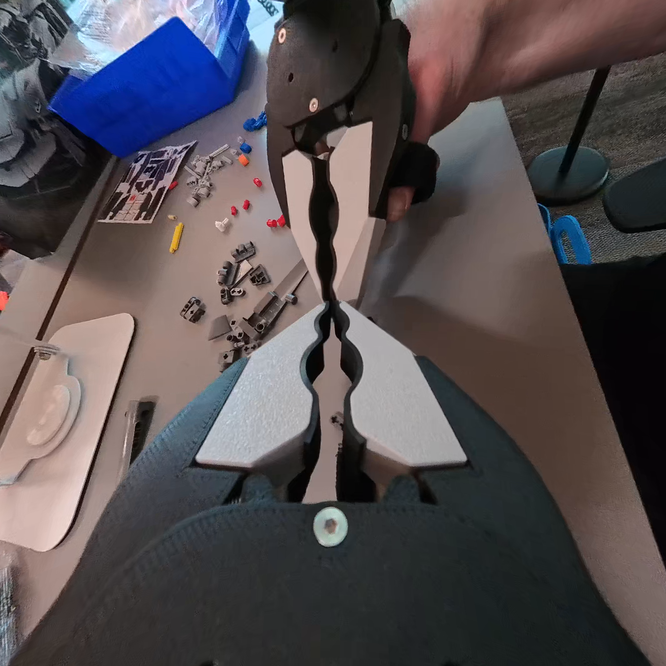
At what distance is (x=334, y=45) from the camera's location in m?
0.126

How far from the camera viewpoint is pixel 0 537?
26.3cm

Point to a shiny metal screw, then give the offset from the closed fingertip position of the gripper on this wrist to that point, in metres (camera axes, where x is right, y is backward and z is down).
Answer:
[330,527], offset (-0.001, 0.100, 0.052)

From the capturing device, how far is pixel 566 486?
0.437 ft

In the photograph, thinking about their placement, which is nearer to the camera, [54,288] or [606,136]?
[54,288]

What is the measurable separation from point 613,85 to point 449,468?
167.4 centimetres

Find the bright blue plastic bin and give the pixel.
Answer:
(151, 90)

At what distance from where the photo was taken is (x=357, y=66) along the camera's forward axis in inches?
4.76

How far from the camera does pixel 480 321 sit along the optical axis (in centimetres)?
17.6

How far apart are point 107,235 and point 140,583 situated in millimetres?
527

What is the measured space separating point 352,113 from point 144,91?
467mm

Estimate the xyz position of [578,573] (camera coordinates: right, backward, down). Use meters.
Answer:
(0.041, -0.047, 0.040)

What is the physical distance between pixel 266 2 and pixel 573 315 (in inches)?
29.60

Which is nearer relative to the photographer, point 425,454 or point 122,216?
point 425,454

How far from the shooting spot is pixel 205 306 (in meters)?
0.280

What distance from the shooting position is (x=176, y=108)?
1.422 feet

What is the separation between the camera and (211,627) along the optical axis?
3.9cm

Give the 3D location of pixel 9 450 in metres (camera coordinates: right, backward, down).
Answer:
(-0.358, -0.309, 0.130)

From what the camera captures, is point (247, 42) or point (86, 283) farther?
point (247, 42)
